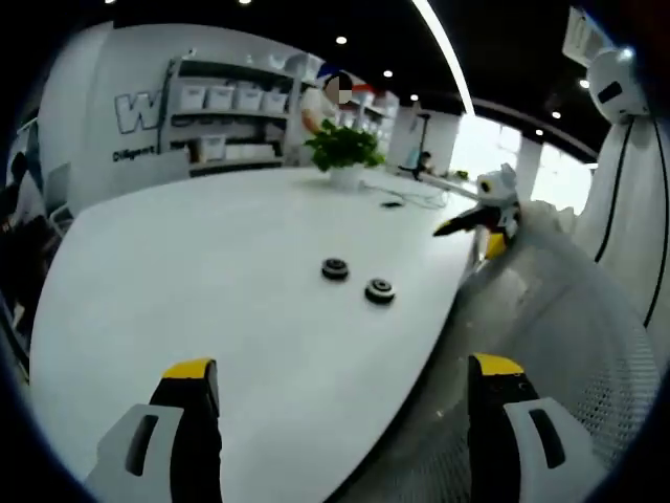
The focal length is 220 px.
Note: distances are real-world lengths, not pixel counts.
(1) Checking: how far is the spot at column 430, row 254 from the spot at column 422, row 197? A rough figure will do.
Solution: 774 mm.
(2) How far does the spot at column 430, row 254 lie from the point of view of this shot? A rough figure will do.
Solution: 489 mm.
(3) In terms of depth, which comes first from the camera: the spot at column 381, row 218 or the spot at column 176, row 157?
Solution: The spot at column 381, row 218.
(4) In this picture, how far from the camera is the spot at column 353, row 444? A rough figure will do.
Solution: 135 mm.
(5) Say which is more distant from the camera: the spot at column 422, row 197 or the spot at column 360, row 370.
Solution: The spot at column 422, row 197.
